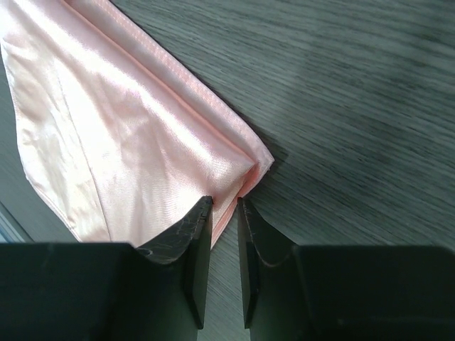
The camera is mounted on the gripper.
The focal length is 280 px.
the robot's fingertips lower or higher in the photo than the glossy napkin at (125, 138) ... lower
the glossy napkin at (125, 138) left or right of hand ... left
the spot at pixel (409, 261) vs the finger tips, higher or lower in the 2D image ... lower
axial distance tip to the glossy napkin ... 5.6 centimetres
